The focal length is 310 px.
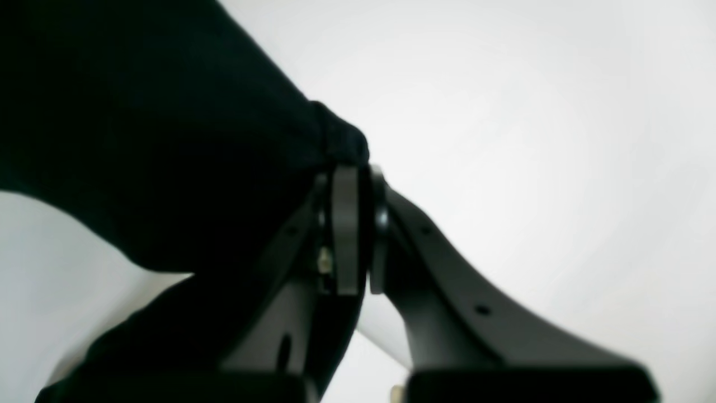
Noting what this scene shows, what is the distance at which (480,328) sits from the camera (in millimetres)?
54

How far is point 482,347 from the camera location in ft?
0.168

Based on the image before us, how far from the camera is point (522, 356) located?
4.9cm

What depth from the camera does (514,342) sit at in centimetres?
5.2
